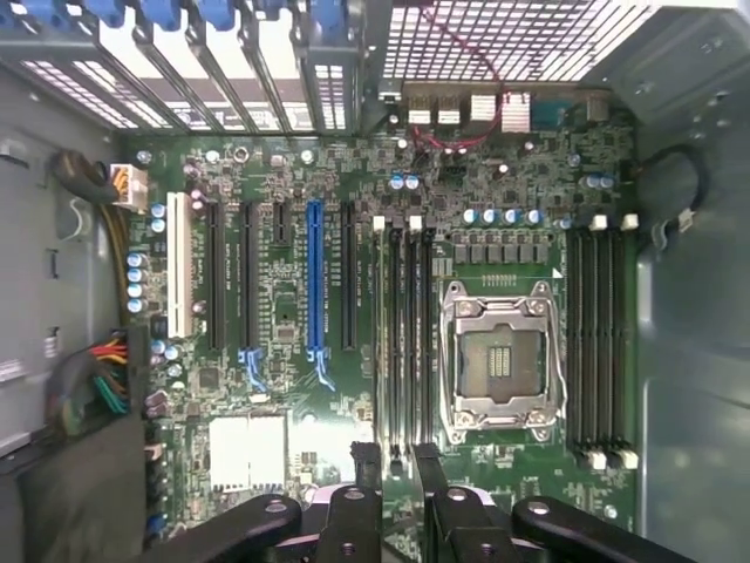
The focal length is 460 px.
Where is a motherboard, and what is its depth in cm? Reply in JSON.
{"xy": [391, 290], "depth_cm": 29.3}
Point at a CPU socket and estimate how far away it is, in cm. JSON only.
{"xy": [500, 372], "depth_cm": 29.5}
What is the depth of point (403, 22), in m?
0.200
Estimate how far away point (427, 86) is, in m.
0.263
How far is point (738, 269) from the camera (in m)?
0.223
